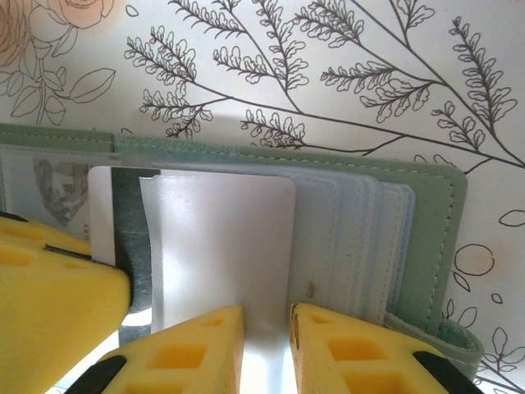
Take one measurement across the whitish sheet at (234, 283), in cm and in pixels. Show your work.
Physical span ≈ 3.9 cm
Edges: (152, 279), (287, 286)
Span in pixels = √((287 − 152)² + (286 − 279)²) = 135 px
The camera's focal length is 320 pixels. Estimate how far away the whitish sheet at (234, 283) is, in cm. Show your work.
Depth = focal length × physical span ÷ span in pixels = 320 × 3.9 ÷ 135 = 9.2 cm
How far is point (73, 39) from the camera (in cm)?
10.3
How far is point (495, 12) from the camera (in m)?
0.07
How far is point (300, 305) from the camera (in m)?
0.09
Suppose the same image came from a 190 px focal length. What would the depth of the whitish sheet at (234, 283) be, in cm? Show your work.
Depth = focal length × physical span ÷ span in pixels = 190 × 3.9 ÷ 135 = 5.5 cm
